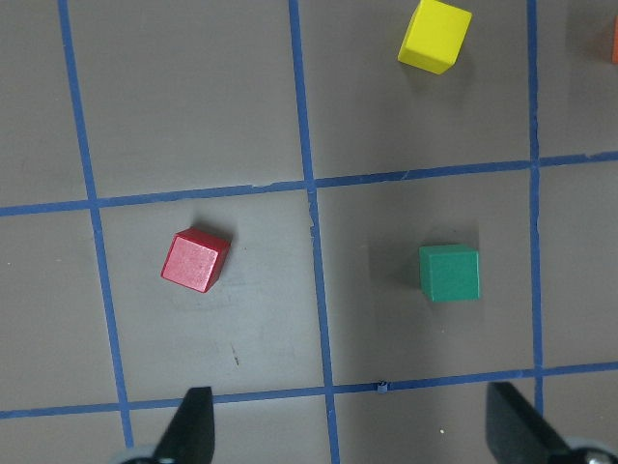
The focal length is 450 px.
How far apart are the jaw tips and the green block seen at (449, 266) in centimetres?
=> 30.6
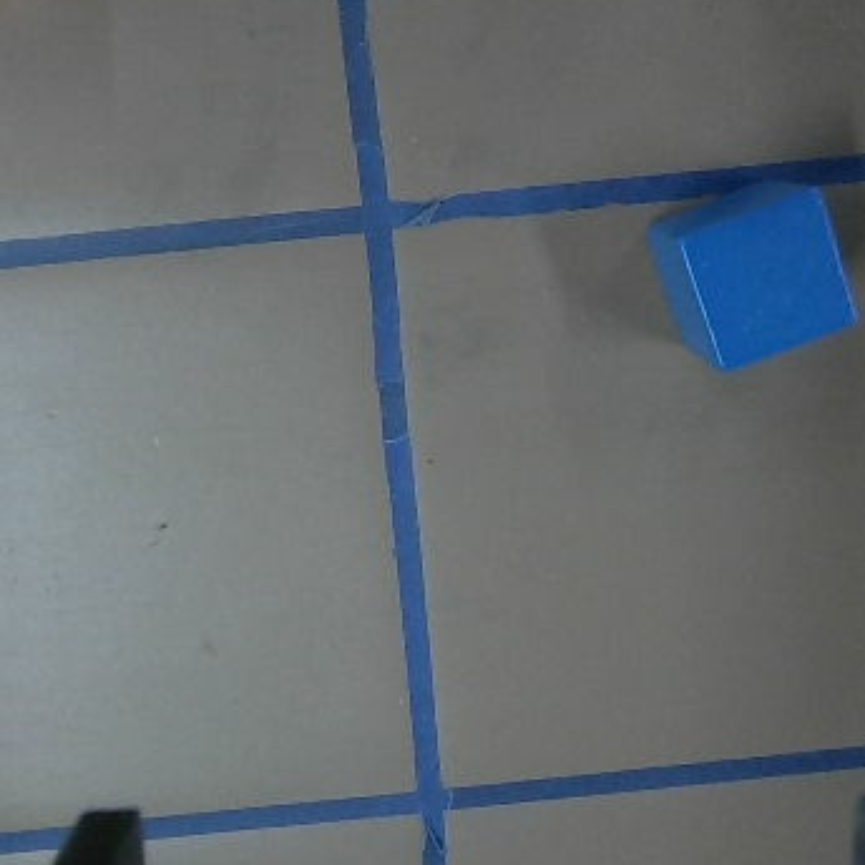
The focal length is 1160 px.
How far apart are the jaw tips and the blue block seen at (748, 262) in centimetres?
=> 26.6
